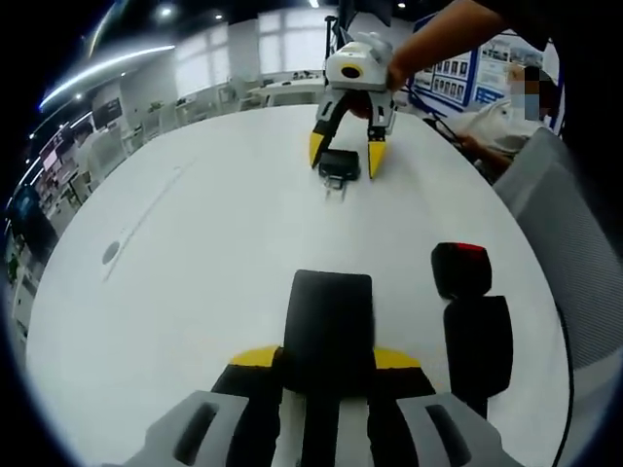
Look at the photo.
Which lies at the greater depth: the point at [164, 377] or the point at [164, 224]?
That would be the point at [164, 224].
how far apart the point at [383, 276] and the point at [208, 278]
About 0.150 m.
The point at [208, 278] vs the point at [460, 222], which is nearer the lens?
Pretty sure it's the point at [208, 278].
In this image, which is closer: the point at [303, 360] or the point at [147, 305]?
The point at [303, 360].
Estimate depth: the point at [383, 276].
Its depth is about 0.164 m.
